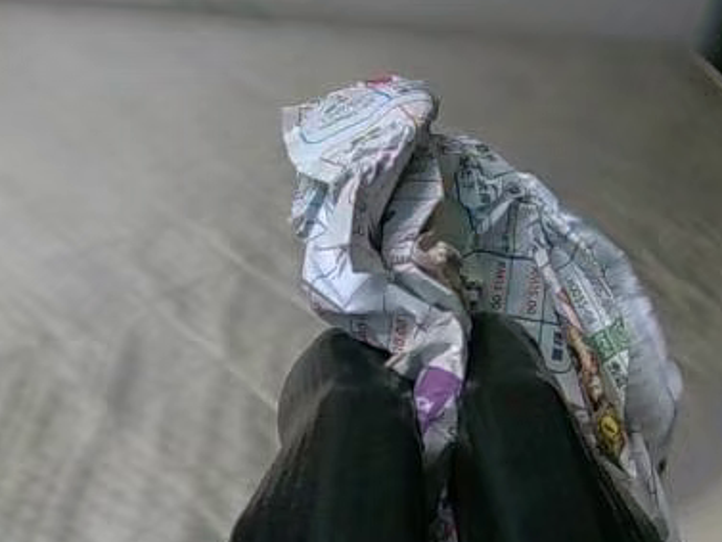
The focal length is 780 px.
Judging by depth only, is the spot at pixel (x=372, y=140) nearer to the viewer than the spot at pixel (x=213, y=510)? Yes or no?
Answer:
Yes.
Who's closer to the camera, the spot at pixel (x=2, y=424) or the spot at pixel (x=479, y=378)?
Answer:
The spot at pixel (x=479, y=378) is closest.
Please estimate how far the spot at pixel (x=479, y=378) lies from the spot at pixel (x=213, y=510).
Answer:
My estimate is 43.9 cm.
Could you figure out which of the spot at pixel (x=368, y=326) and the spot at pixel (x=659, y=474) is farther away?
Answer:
Probably the spot at pixel (x=659, y=474).
